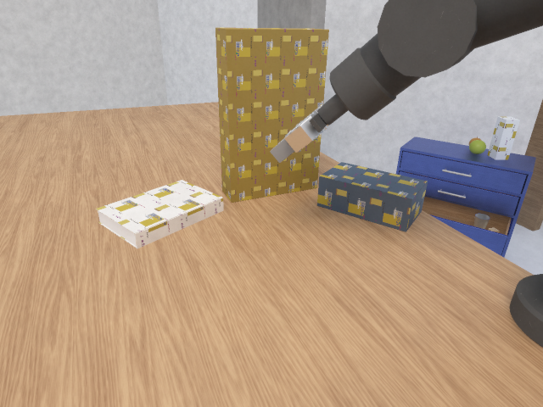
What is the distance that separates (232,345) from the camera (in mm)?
404

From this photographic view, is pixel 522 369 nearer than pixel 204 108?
Yes

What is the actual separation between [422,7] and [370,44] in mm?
70

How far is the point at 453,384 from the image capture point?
365 mm

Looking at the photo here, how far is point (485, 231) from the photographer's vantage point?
1783 millimetres

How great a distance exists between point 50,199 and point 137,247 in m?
0.270

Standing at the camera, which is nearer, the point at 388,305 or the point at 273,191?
the point at 388,305

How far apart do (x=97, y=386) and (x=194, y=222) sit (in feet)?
1.044

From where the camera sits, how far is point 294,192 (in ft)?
2.512

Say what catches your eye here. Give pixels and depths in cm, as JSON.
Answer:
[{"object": "box", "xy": [267, 107], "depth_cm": 66.7}, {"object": "book", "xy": [159, 212], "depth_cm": 61.9}]

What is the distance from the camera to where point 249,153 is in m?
0.688

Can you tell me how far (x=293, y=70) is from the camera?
0.659 m

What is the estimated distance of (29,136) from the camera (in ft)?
3.563

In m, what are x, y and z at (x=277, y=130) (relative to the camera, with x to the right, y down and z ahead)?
(0.010, -0.133, 0.692)

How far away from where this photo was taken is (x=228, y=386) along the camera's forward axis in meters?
0.359

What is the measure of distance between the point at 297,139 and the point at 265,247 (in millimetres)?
180

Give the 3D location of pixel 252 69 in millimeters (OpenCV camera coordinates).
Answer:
(-31, -220, 629)

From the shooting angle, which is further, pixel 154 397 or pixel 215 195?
pixel 215 195
